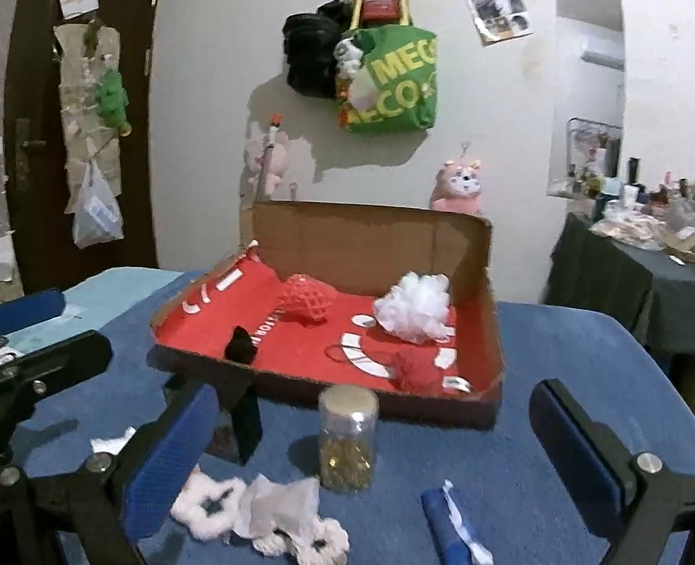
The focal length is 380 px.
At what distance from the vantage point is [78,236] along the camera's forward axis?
1.177 meters

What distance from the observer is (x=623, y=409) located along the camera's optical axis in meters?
0.309

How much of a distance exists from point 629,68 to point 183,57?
1.871 meters

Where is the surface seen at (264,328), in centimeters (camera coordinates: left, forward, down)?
(10.8, 47.9, 5.9)

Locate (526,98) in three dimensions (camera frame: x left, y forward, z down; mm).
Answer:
(-639, 1136, -664)

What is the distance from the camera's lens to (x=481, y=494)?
0.244 m

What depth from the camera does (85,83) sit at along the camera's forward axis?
104.2 cm

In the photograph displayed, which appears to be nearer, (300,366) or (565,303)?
(300,366)

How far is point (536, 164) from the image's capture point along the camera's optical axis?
121.5 centimetres

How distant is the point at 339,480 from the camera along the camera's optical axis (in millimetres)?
250

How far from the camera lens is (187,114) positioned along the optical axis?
146.3 cm

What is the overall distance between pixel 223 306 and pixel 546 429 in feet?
1.479

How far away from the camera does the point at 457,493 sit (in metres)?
0.247

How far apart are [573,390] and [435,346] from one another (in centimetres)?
17.4

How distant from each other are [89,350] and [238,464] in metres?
0.191

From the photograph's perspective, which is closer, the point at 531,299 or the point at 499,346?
the point at 499,346

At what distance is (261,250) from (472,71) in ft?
3.507

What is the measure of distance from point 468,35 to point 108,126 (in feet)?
4.732

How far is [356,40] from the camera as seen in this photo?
104.9cm

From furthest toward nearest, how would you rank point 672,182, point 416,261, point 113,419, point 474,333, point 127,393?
point 672,182 → point 416,261 → point 474,333 → point 127,393 → point 113,419

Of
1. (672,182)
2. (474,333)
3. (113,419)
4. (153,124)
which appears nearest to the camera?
(113,419)

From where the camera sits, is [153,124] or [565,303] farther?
[153,124]

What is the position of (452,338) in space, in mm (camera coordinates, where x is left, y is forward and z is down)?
(-134, 465, 72)
